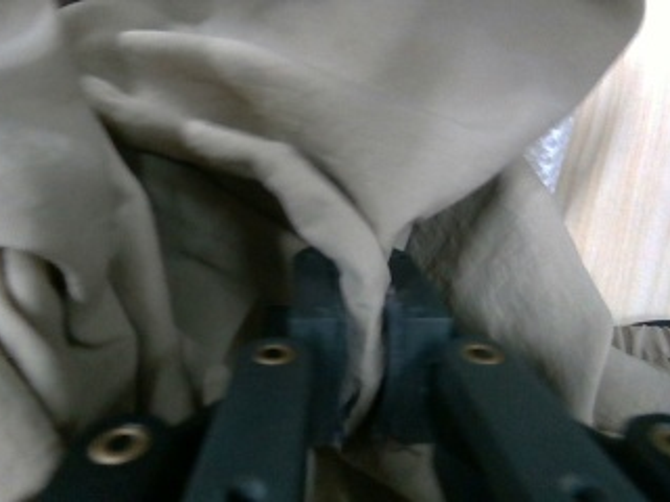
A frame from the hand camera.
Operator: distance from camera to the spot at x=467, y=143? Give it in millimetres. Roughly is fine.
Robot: around 89 millimetres
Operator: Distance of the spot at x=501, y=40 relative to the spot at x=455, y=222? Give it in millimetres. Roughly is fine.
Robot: around 36 millimetres
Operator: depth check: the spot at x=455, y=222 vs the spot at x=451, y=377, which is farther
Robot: the spot at x=455, y=222
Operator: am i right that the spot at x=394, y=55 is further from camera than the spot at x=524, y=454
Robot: yes
